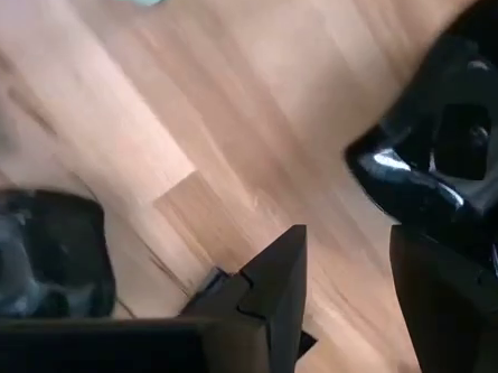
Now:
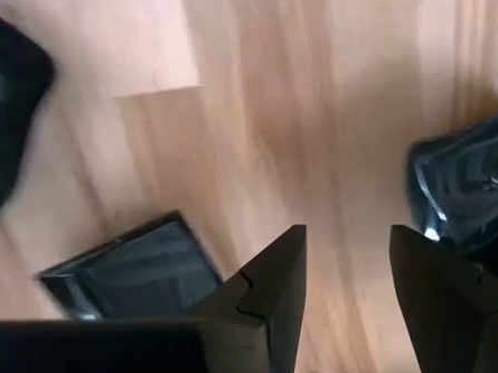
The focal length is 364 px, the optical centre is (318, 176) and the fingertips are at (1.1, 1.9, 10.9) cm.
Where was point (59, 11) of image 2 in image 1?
[96, 163]
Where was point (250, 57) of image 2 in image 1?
[219, 133]
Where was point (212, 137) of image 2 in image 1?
[222, 201]
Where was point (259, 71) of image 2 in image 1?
[230, 139]
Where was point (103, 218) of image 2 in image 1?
[184, 287]
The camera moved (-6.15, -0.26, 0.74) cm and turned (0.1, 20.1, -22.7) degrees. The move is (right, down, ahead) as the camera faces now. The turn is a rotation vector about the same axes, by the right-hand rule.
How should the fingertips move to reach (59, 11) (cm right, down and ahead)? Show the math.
Match in image 1: (96, 163)
Lens distortion: small
With the camera's turn undone = (96, 163) rotated by (-0.1, -20.1, 22.7) degrees = (-100, 13)
Disparity in x = -100 - 59 = -159 px
Pixels from centre = -100 - 318 = -418 px
Depth = (focal length * move right - pixels from centre * move ahead) / disparity = (364 * (-6.15) - (-418) * 0.74) / (-159) = (-2238.6 - (-309.32)) / (-159) = -1929.28 / (-159) = 12.1 cm
Right of the camera ≈ -8.8 cm
Down from the camera ≈ -5.5 cm
Offset = (right, down, depth) - fingertips = (-8.8, -5.5, 12.1) - (1.1, 1.9, 10.9) = (-9.9, -7.4, 1.2) cm
Between the fingers? no
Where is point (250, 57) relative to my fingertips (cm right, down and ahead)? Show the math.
Match in image 1: (219, 133)
Lens distortion: small
With the camera's turn undone = (219, 133) rotated by (-0.1, -20.1, 22.7) degrees = (95, 58)
Disparity in x = 95 - 250 = -155 px
Pixels from centre = 95 - 318 = -223 px
Depth = (focal length * move right - pixels from centre * move ahead) / disparity = (364 * (-6.15) - (-223) * 0.74) / (-155) = (-2238.6 - (-165.02)) / (-155) = -2073.58 / (-155) = 13.4 cm
Right of the camera = (x - centre x) * depth / focal length = (250 - 318) * 13.4 / 364 = -2.5 cm
Down from the camera = (y - centre y) * depth / focal length = (57 - 176) * 13.4 / 364 = -4.4 cm
Offset = (right, down, depth) - fingertips = (-2.5, -4.4, 13.4) - (1.1, 1.9, 10.9) = (-3.6, -6.3, 2.5) cm
Between the fingers? no
